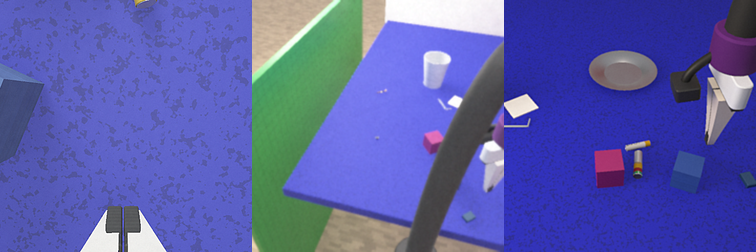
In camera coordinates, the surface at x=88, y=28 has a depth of 0.12 m.
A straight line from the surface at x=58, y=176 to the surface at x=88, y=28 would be 0.08 m long.
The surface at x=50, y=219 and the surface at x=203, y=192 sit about 0.09 m from each other.
